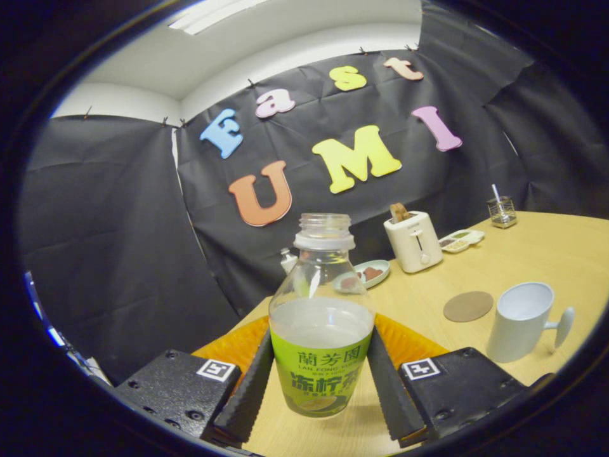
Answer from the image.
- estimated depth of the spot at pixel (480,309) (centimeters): 20.3
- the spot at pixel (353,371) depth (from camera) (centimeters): 9.4
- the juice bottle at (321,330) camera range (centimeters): 9.1
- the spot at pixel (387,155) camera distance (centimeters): 76.9
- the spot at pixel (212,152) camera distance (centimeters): 97.4
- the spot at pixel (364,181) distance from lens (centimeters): 79.9
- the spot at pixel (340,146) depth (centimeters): 82.2
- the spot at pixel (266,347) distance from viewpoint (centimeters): 10.0
